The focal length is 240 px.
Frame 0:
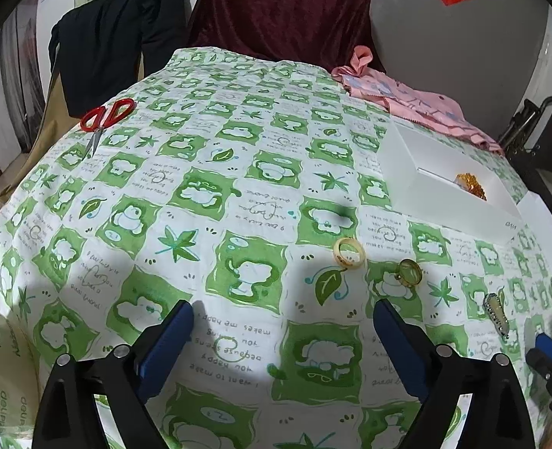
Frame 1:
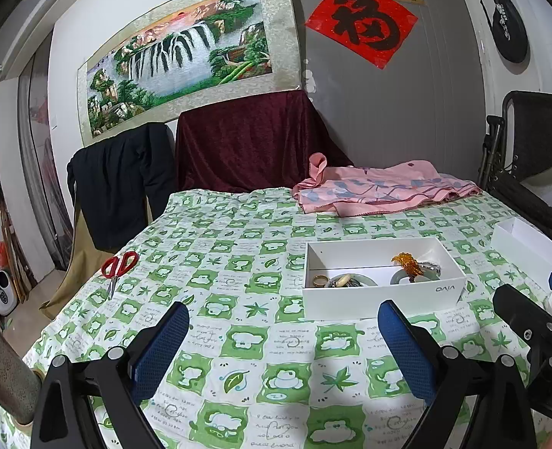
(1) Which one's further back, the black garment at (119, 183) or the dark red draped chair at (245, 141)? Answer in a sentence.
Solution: It's the black garment.
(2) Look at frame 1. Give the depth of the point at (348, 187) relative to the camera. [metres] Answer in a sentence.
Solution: The point at (348, 187) sits about 0.567 m away.
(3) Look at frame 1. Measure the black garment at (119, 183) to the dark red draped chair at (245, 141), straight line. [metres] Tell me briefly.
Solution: Roughly 0.560 m in a straight line.
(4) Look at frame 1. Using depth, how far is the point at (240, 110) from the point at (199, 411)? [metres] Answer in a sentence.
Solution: They're about 0.688 m apart.
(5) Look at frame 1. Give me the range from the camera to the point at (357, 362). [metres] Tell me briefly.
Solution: Roughly 0.179 m.
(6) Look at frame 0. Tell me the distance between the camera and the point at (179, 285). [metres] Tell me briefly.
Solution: Close to 0.121 m.
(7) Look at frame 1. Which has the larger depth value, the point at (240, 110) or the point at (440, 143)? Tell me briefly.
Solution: Probably the point at (440, 143).
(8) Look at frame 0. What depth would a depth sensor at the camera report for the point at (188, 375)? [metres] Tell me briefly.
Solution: Somewhere near 0.091 m.
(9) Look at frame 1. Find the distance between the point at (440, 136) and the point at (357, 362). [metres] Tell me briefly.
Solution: About 0.912 m, straight-line.
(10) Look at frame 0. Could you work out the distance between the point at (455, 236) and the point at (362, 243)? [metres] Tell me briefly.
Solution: ~0.115 m
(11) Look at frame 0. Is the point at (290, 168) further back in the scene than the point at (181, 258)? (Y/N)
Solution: Y.
